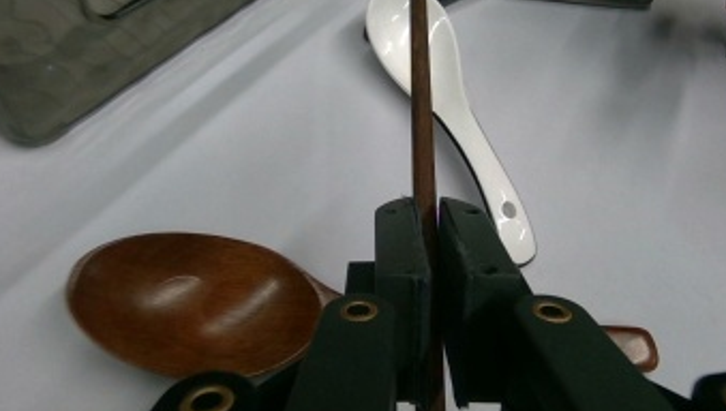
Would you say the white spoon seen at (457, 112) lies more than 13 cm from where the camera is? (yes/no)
Yes

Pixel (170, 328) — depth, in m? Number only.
0.124

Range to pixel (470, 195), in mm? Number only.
183

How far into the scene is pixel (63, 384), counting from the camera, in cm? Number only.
12.5

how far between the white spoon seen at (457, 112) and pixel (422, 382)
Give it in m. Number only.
0.133

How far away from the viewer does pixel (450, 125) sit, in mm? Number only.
183

